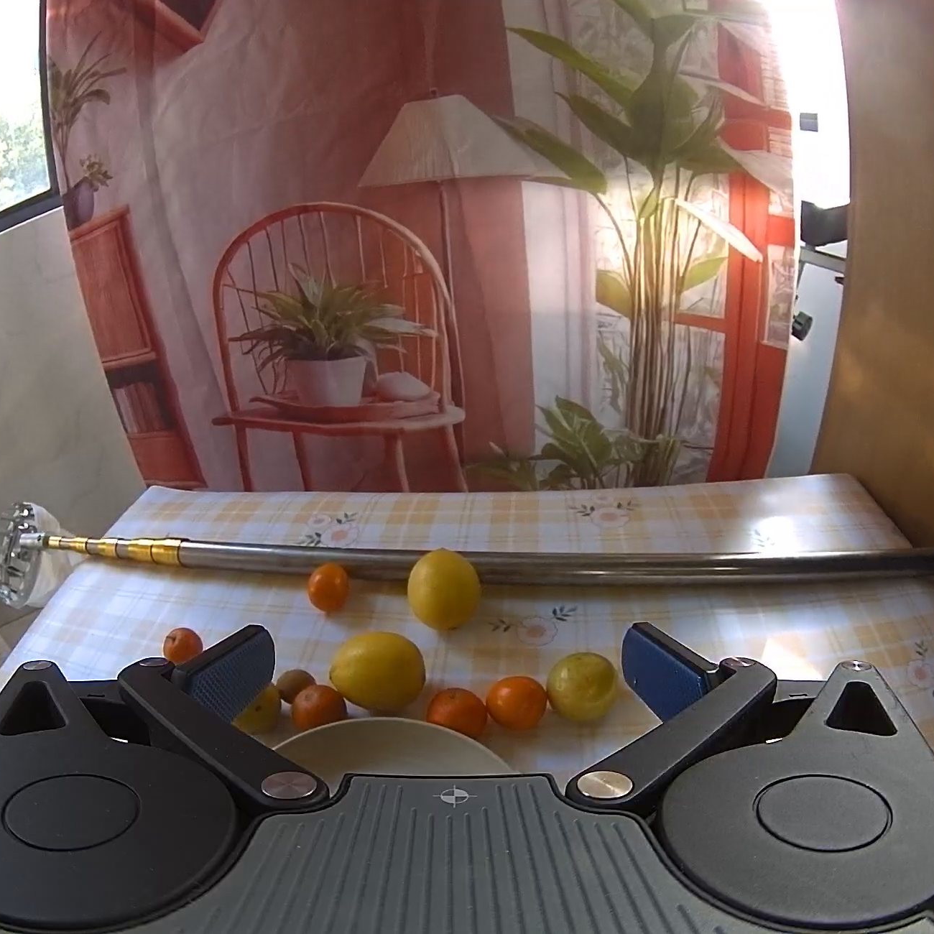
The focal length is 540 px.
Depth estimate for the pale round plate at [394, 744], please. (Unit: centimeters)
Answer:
31.1
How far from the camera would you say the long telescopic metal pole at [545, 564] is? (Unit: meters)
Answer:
0.429
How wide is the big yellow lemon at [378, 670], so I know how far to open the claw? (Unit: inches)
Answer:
2.4
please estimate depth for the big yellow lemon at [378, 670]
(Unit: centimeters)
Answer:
32.9
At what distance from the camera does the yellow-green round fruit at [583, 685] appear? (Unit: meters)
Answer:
0.312
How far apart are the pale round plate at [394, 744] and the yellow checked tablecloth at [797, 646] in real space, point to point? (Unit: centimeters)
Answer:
30.6
